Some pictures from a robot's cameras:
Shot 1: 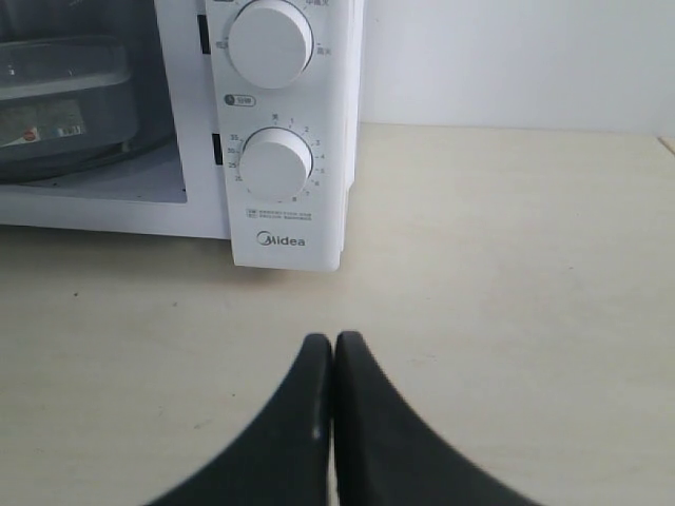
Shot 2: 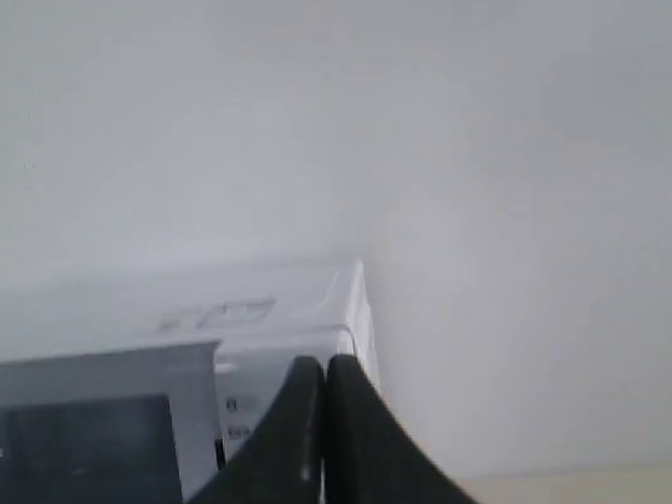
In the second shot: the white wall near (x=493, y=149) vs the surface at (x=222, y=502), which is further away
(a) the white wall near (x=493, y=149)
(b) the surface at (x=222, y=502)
a
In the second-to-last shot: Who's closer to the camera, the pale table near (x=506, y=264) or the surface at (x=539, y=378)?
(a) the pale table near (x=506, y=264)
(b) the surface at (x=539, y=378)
b
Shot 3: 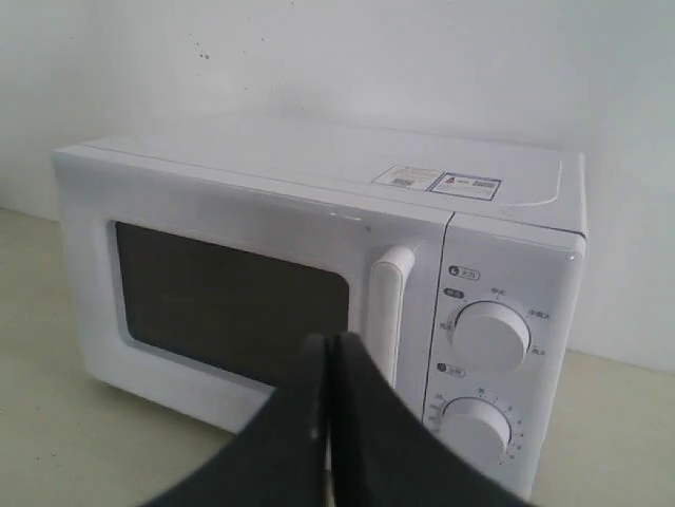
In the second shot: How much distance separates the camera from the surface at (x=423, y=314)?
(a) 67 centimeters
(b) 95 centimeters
a
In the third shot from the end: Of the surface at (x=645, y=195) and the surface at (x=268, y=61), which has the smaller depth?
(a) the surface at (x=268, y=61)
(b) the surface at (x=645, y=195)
a
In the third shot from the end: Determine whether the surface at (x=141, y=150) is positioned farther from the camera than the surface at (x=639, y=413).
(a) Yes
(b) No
a
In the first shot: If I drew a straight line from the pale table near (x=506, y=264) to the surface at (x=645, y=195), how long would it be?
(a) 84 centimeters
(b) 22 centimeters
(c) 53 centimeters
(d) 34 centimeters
b
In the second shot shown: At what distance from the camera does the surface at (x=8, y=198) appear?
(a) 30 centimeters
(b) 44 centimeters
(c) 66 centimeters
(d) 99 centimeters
c
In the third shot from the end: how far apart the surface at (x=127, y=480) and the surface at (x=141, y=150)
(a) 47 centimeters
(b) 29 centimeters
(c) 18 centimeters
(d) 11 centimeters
b
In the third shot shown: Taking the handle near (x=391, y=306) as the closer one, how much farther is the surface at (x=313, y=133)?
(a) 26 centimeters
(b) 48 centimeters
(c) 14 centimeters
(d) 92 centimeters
a
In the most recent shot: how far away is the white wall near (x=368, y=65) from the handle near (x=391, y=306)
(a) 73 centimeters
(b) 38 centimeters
b
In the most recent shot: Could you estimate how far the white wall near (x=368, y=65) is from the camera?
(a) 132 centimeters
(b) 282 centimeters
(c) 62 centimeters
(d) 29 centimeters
c
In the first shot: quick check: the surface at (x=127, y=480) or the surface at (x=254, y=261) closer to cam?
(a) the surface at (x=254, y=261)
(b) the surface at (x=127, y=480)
b
